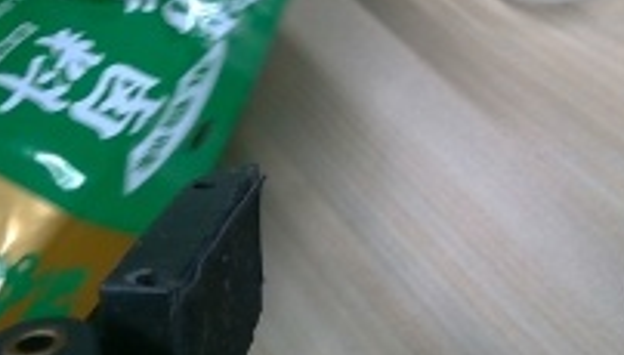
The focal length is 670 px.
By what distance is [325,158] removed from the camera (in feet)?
0.545

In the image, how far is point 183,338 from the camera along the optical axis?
2.70 inches

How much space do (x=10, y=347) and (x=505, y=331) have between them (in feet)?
0.320

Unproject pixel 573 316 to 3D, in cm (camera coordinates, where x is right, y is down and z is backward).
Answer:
(5.4, 2.9, -13.4)

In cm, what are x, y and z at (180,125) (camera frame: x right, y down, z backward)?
(-3.0, -1.2, -16.2)

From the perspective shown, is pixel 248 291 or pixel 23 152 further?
pixel 23 152

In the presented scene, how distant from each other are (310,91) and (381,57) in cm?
2.1

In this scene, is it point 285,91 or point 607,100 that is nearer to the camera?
point 607,100

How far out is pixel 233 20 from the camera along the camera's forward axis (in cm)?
16.5

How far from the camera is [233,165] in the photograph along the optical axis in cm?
17.1

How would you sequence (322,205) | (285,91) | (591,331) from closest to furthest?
1. (591,331)
2. (322,205)
3. (285,91)

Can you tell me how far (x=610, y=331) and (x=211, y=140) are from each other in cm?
9.7

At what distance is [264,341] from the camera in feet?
0.475

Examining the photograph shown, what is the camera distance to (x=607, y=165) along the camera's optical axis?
0.494 ft

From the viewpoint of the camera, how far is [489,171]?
15.6cm

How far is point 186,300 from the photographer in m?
0.069

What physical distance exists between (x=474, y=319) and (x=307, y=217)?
0.045 metres

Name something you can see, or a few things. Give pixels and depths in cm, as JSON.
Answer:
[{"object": "pouch", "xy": [84, 118], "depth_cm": 16.7}]
